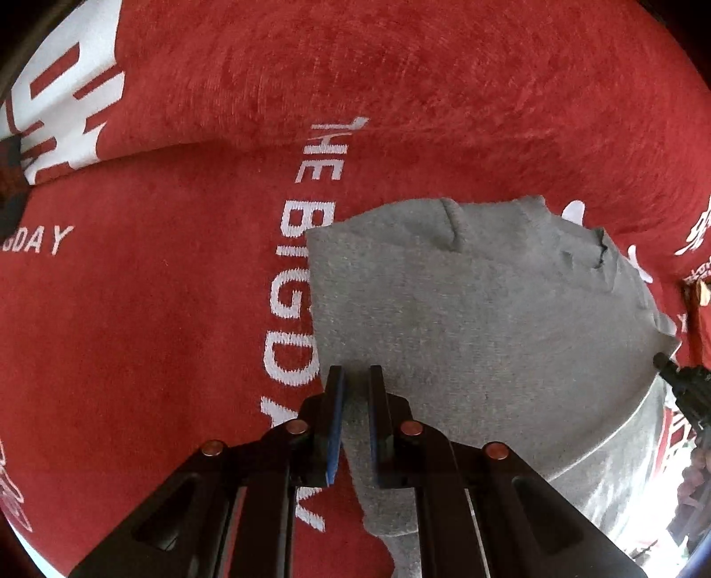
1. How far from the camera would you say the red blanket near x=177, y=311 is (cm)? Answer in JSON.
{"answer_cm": 12.8}
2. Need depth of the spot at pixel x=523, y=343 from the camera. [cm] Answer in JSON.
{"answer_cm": 15.1}
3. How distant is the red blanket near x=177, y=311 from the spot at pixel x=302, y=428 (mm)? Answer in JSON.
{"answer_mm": 101}
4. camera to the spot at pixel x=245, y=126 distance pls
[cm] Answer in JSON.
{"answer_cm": 13.5}
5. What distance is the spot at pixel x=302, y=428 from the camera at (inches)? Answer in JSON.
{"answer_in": 3.2}
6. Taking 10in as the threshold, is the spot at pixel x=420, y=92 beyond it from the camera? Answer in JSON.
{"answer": false}
